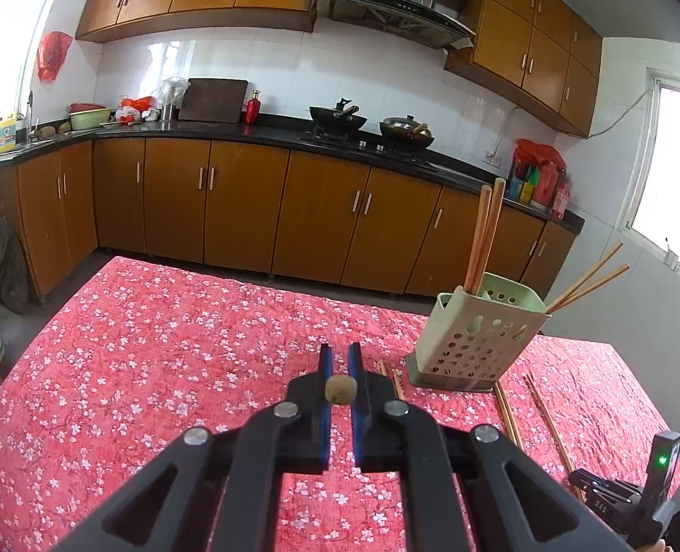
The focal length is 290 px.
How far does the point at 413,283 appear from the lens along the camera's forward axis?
5.364 ft

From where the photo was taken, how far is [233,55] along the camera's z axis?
4.444 feet

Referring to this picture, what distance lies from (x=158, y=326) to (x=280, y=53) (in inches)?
71.15

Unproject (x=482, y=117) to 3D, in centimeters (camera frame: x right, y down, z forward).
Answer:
(99.6, -111.6, 165.3)

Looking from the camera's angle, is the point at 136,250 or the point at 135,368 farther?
the point at 136,250

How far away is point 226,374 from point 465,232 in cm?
148.5

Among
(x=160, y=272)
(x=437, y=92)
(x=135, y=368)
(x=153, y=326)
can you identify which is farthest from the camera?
(x=437, y=92)

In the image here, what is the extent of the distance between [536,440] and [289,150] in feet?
4.291

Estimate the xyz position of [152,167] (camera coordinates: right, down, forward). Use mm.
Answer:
(-930, -542, 1156)

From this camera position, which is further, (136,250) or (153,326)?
(136,250)

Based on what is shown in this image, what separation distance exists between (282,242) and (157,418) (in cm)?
127.0

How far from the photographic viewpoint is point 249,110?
148.6 centimetres

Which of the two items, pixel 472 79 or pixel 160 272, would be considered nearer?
pixel 160 272

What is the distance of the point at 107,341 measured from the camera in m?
0.256

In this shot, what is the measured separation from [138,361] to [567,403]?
2.010ft

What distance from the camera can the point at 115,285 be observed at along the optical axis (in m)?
0.335

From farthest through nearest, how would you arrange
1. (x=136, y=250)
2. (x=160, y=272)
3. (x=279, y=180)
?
(x=136, y=250) > (x=279, y=180) > (x=160, y=272)

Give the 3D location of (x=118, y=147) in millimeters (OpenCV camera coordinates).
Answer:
(-1136, -666, 1066)

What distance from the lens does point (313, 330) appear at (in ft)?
1.240

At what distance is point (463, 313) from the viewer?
27.0 cm

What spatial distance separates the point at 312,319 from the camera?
395 millimetres

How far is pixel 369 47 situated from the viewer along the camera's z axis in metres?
1.403

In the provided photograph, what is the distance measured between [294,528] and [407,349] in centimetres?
27.7
